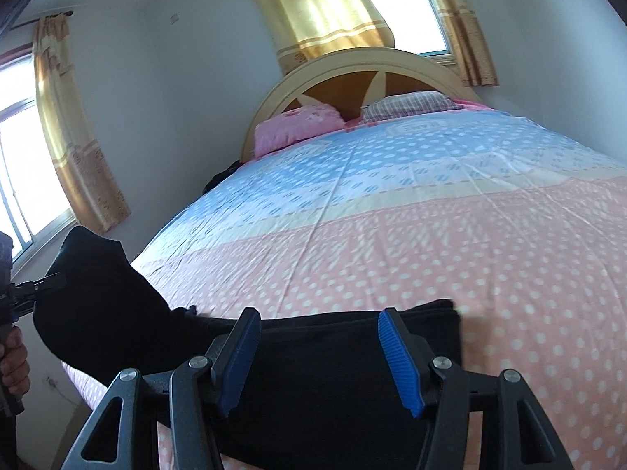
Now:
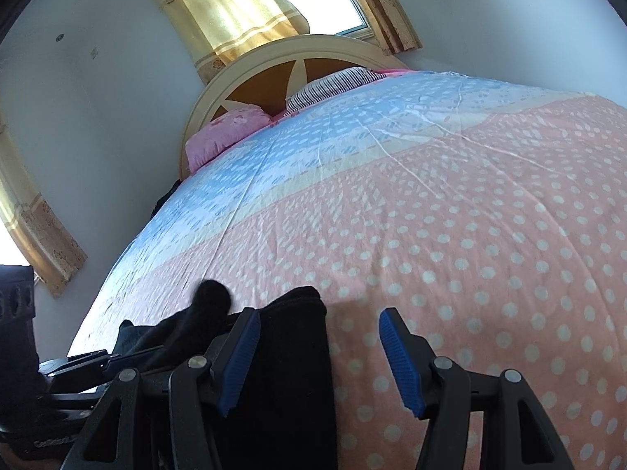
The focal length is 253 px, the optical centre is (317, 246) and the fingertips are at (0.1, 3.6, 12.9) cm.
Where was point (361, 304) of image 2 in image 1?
[482, 321]
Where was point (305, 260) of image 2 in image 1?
[423, 275]
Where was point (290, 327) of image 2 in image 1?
[438, 332]
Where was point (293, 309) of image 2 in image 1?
[441, 317]
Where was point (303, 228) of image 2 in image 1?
[413, 244]
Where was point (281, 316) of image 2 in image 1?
[431, 322]
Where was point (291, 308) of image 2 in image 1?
[438, 316]
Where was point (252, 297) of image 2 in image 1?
[367, 298]
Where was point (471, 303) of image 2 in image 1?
[557, 334]
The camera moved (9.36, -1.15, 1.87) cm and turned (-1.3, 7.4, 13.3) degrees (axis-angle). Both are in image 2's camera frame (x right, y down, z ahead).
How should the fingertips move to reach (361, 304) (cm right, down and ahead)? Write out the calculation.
In image 1: (482, 321)
Lens distortion: too large to triangulate
Estimated depth ≈ 17.2 cm
Right of the camera ≈ 3.1 cm
Down from the camera ≈ 4.1 cm
From the fingertips = (right, down, depth) − fingertips = (3.1, 4.1, 17.2) − (0.1, 3.6, 12.9) = (3.0, 0.5, 4.3) cm
Between the fingers? no
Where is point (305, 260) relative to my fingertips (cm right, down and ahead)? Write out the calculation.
In image 1: (423, 275)
Lens distortion: too large to triangulate
Estimated depth ≈ 24.5 cm
Right of the camera = (x − centre x) × depth ÷ focal length = (305 − 317) × 24.5 ÷ 253 = -1.2 cm
Down from the camera = (y − centre y) × depth ÷ focal length = (260 − 246) × 24.5 ÷ 253 = 1.4 cm
From the fingertips = (right, down, depth) − fingertips = (-1.2, 1.4, 24.5) − (0.1, 3.6, 12.9) = (-1.3, -2.2, 11.6) cm
Between the fingers? no
